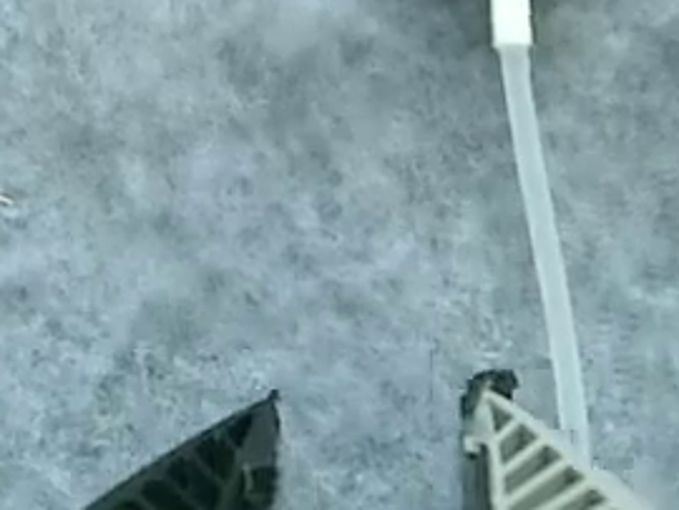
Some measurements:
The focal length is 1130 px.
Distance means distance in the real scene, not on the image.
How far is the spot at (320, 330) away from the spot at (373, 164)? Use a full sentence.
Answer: Between the spot at (320, 330) and the spot at (373, 164), the distance is 2.1cm.
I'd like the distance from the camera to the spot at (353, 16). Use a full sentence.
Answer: Relative to the camera, the spot at (353, 16) sits at a depth of 13.9cm.
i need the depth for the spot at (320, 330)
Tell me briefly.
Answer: The spot at (320, 330) lies at roughly 13.6cm from the camera.
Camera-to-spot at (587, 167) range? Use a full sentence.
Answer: The z-distance from the camera to the spot at (587, 167) is 13.4cm.
